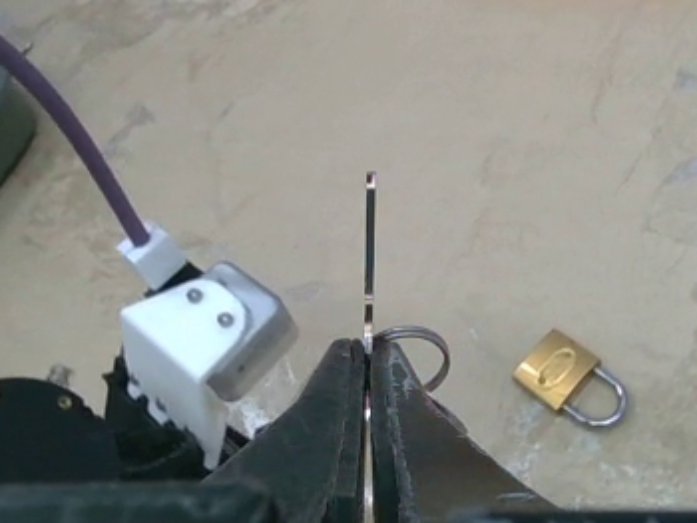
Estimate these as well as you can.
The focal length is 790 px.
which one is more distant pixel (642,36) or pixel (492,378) Pixel (642,36) is the more distant one.
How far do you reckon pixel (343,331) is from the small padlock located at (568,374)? I'd say 14 cm.
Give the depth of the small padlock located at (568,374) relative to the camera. Roughly 41 cm from the viewpoint.
